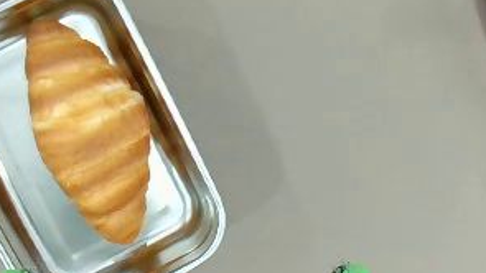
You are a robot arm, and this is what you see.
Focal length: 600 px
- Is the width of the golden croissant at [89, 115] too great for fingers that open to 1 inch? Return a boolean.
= True
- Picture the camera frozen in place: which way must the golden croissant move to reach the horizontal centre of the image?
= right
